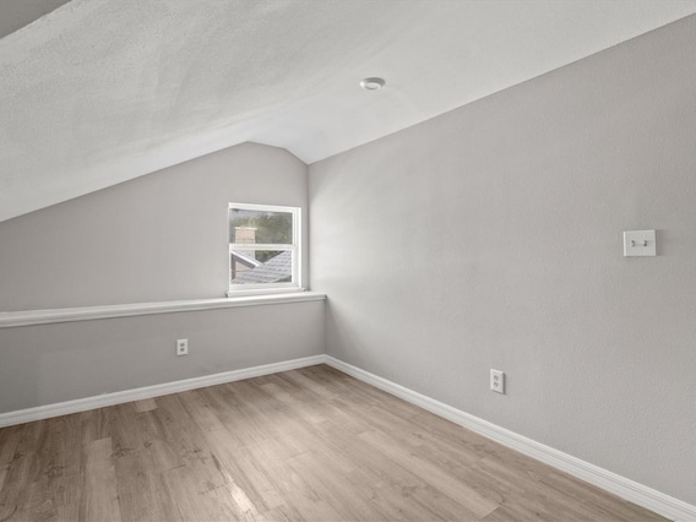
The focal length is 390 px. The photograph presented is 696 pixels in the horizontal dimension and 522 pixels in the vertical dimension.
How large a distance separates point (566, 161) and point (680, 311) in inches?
34.3

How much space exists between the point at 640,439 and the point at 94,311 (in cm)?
343

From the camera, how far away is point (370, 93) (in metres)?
2.64

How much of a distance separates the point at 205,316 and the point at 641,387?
3.05 metres

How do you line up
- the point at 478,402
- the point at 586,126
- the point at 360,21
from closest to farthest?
the point at 360,21 < the point at 586,126 < the point at 478,402

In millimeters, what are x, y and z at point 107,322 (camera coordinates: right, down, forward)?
(-1809, 465, 2997)

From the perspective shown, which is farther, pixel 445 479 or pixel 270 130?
pixel 270 130

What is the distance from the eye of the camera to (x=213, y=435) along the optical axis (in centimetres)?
251

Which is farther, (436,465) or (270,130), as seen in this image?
(270,130)

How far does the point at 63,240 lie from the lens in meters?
3.08

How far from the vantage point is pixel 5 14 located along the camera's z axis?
23.6 inches

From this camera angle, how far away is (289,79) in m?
1.73

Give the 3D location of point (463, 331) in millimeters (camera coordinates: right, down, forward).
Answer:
(771, 467, 2581)

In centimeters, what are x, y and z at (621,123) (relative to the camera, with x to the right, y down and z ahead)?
(128, -64, 180)

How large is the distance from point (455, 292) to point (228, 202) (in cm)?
233

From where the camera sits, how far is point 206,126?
2.10m

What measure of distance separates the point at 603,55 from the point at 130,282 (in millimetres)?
3582

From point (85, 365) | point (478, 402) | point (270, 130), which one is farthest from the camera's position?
point (270, 130)

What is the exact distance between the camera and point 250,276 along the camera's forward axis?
13.2 feet

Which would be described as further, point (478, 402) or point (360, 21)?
point (478, 402)

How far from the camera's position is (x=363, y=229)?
11.4 ft

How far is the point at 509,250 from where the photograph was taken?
2.30 meters

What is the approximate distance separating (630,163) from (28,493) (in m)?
3.25
